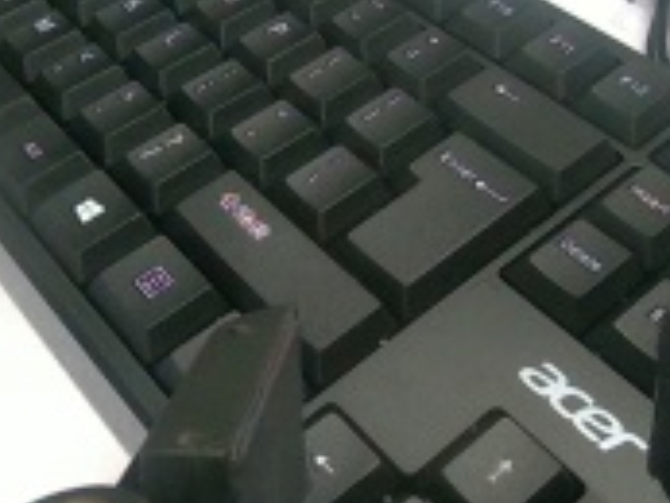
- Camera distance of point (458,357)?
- 138 mm
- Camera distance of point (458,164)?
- 160 mm
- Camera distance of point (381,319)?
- 143 mm
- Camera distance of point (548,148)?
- 160 mm
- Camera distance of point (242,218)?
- 159 mm
